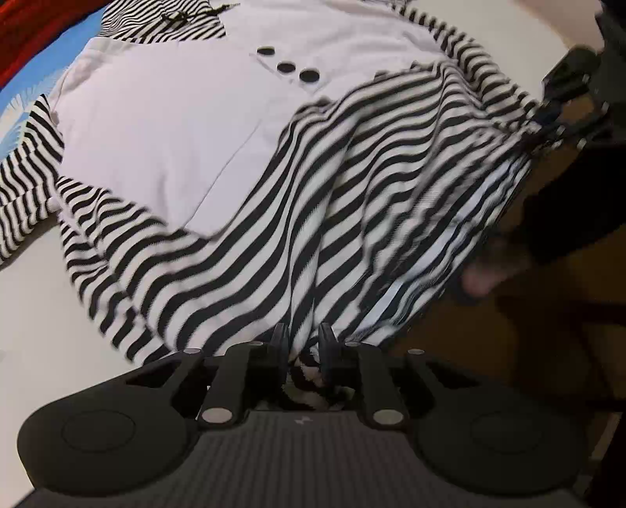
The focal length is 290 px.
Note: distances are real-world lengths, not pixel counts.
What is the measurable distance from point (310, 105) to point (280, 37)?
0.483 feet

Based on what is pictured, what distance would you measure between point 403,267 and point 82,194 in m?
0.289

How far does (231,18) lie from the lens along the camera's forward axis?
1.011 ft

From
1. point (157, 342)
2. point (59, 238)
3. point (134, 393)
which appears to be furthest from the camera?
point (59, 238)

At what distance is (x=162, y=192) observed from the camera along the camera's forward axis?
8.15 inches

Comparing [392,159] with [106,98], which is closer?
[392,159]

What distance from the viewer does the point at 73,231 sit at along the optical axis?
0.201 meters

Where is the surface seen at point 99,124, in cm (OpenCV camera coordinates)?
(-23.8, -15.9, 24.6)

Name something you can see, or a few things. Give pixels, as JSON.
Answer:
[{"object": "red cloth", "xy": [35, 23]}, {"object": "pale tabletop", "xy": [35, 312]}, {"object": "blue patterned mat", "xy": [31, 66]}]

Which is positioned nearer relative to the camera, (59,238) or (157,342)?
(157,342)

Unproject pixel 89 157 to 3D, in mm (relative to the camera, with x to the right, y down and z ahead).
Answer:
(-228, -111, 231)

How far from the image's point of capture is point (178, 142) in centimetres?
21.9

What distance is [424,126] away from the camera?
22.6cm

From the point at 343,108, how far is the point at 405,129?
0.056 m

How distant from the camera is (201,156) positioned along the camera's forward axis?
211 millimetres

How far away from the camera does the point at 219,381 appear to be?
2.99 inches

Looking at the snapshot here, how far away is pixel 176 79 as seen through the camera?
9.90 inches

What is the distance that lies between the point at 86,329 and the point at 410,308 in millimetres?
243
